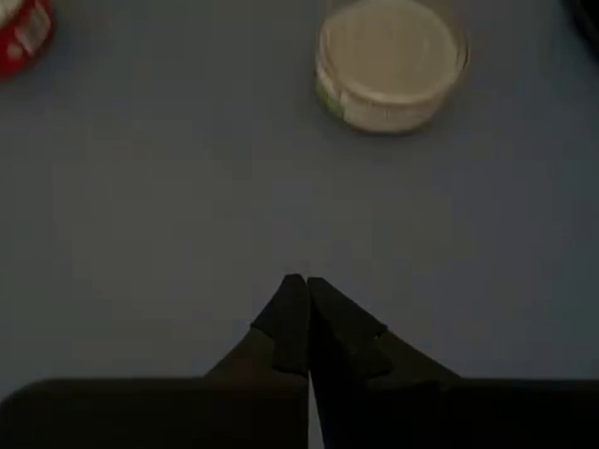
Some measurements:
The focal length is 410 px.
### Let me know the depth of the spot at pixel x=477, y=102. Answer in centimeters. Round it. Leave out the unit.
25

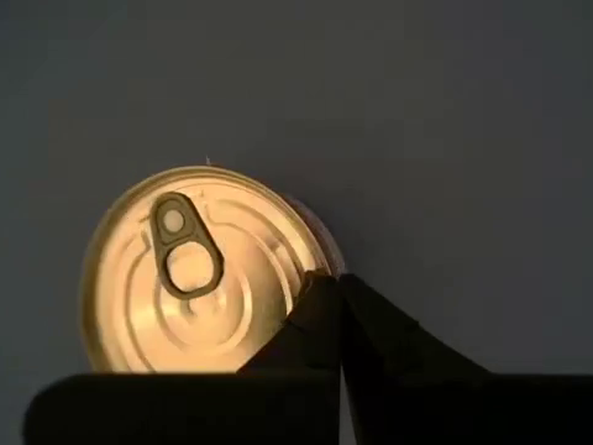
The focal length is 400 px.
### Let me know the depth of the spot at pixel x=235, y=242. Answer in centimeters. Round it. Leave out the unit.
11

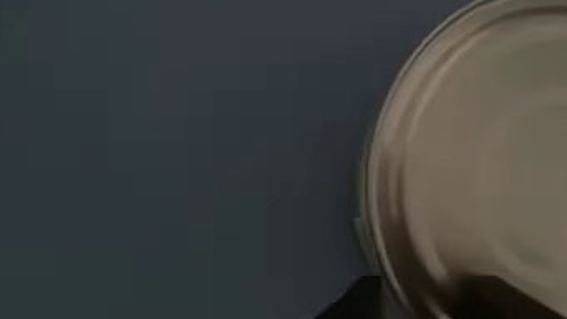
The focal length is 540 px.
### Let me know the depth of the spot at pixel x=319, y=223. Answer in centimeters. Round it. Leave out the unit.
13

